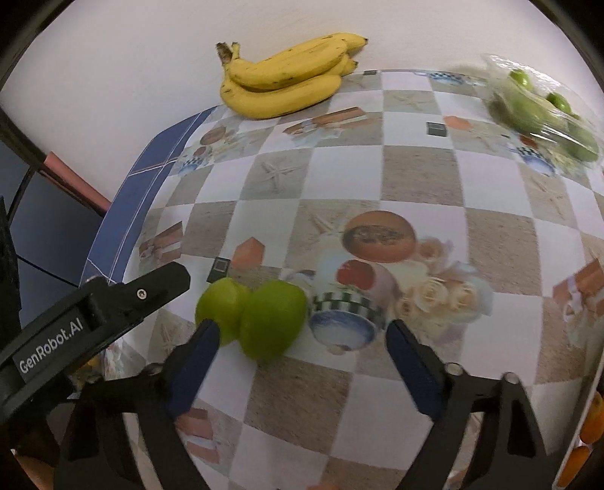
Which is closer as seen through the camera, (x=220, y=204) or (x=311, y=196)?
(x=311, y=196)

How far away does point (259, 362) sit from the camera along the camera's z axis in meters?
0.152

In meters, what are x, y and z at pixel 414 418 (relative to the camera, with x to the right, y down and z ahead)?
(0.069, 0.097, 0.103)

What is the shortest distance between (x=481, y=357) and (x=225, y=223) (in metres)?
0.236

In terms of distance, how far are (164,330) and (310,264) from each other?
0.526ft

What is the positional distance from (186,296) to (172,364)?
0.147 m

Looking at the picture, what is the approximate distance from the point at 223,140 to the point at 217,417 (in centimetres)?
33.0

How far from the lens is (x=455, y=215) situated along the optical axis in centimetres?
13.8

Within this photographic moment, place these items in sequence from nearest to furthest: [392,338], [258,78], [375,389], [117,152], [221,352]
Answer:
[392,338], [375,389], [221,352], [258,78], [117,152]

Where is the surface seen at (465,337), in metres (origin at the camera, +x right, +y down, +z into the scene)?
(0.101, 0.048, 0.110)

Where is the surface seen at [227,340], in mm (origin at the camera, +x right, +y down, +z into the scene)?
(-51, 56, 147)

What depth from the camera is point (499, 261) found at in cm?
11.5

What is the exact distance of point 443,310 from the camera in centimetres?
12.2

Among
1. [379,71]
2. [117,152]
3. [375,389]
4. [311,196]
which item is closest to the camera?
[375,389]

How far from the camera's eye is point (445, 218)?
141mm

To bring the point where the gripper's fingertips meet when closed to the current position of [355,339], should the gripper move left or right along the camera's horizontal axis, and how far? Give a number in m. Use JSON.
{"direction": "right", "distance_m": 0.033}

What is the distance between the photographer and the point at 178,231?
0.239 metres

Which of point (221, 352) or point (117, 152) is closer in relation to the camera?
point (221, 352)

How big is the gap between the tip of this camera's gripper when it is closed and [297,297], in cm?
1.6

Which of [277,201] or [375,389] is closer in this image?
[375,389]

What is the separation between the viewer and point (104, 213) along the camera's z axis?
99.3 centimetres

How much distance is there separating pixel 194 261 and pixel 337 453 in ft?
0.672

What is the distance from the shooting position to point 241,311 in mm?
143

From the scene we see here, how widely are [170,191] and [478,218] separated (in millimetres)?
359

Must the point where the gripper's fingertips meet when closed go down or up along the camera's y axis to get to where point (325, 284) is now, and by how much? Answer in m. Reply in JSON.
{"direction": "up", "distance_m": 0.019}

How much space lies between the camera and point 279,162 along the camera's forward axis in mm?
220

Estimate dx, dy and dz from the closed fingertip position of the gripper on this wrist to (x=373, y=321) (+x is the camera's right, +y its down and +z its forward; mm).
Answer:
(45, 2, 7)
